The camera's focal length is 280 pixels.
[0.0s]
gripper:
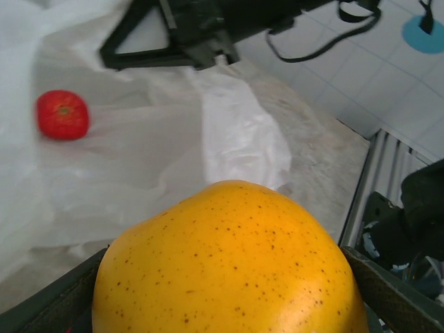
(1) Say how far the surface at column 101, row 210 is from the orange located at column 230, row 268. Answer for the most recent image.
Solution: approximately 27.4 cm
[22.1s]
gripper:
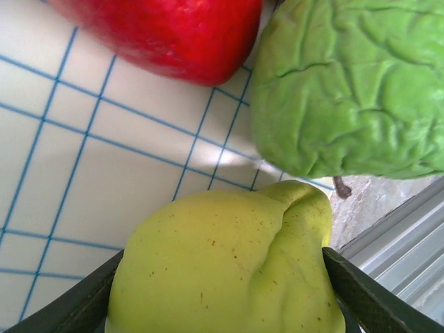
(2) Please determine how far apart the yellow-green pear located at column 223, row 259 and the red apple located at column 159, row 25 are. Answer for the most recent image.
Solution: approximately 5.5 cm
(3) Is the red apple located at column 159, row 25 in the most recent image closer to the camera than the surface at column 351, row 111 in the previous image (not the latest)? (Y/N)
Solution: Y
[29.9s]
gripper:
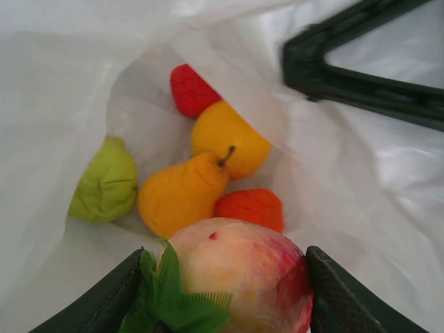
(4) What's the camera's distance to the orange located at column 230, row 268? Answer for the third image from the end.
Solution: approximately 6.5 cm
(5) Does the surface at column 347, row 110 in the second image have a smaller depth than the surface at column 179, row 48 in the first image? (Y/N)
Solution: Y
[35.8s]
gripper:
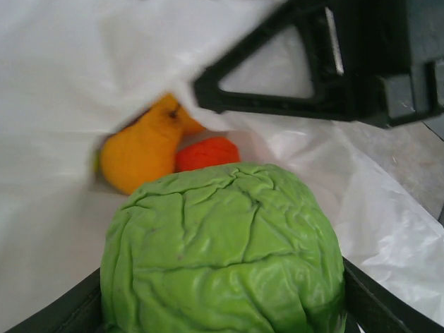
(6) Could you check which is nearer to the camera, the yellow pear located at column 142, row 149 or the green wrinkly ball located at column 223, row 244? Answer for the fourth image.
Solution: the green wrinkly ball
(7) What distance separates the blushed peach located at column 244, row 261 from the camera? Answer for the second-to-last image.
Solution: approximately 7.9 cm
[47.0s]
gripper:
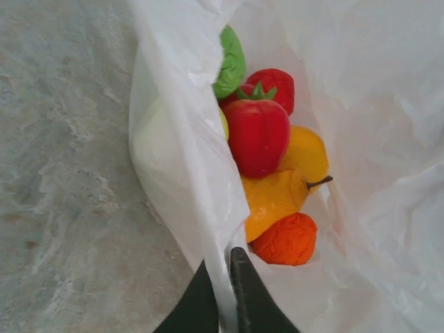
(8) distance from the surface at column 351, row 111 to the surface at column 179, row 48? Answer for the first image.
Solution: approximately 53.5 cm
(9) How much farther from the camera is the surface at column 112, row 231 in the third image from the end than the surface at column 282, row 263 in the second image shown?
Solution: 17.5 cm
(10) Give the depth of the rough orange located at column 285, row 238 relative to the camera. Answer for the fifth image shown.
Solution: approximately 24.0 cm
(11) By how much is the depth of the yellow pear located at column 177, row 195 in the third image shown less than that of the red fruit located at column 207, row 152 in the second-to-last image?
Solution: 3.9 cm
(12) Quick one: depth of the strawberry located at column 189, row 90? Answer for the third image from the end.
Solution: approximately 28.9 cm
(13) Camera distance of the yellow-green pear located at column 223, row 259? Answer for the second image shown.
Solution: approximately 6.7 cm
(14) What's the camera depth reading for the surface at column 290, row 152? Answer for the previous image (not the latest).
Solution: approximately 15.4 cm
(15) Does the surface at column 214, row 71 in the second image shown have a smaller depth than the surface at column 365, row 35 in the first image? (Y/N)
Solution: Y
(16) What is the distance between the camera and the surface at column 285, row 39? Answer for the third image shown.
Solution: approximately 9.9 cm
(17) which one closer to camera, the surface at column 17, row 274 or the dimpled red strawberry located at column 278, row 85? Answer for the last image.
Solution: the surface at column 17, row 274
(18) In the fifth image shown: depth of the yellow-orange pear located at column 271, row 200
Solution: approximately 21.1 cm
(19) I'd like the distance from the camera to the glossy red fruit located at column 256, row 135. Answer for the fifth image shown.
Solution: approximately 20.8 cm
